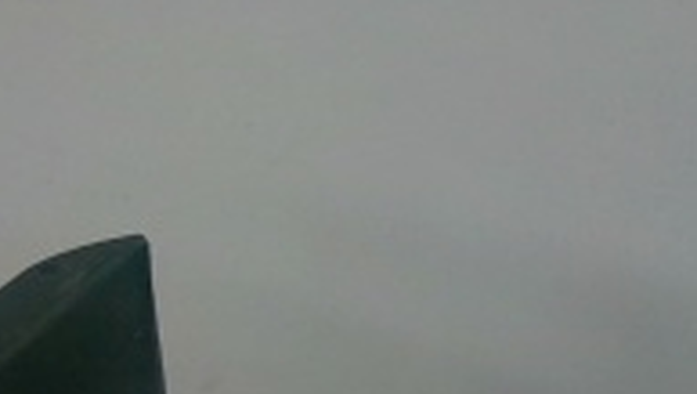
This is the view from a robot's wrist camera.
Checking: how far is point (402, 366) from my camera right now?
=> About 178 mm.
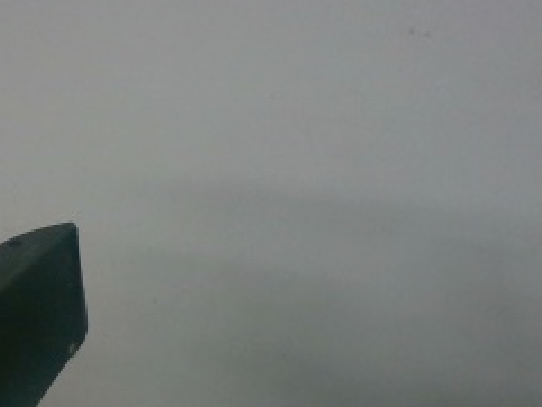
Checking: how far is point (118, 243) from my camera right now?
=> About 150 mm.
